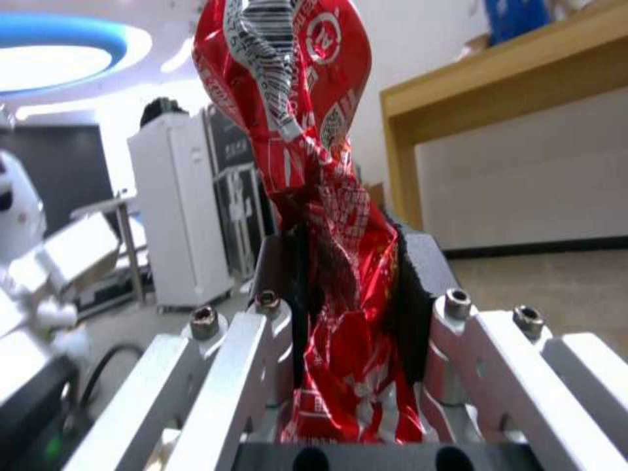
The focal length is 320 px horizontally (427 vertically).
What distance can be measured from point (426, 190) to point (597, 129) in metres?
0.836

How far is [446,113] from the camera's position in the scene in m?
1.676

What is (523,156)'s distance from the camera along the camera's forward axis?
1.733 meters

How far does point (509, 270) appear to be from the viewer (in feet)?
5.364

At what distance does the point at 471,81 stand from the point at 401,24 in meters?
0.469

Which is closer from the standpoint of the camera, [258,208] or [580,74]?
[580,74]

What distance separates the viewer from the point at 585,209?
1.608 metres

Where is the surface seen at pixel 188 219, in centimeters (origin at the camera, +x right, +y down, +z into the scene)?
(-89.5, -8.9, 224.8)

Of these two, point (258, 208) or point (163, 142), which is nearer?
point (163, 142)

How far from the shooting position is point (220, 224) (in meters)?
2.618

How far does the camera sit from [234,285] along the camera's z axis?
261.2cm

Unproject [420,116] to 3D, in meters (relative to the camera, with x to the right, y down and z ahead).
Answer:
(0.548, -0.473, 1.694)

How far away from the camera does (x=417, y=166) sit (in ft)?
6.346

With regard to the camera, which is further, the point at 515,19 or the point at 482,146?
the point at 482,146

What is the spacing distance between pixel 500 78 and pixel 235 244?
2.103 metres

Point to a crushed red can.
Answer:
(307, 163)

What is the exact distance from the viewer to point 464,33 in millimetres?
1532

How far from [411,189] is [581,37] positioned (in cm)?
83.8
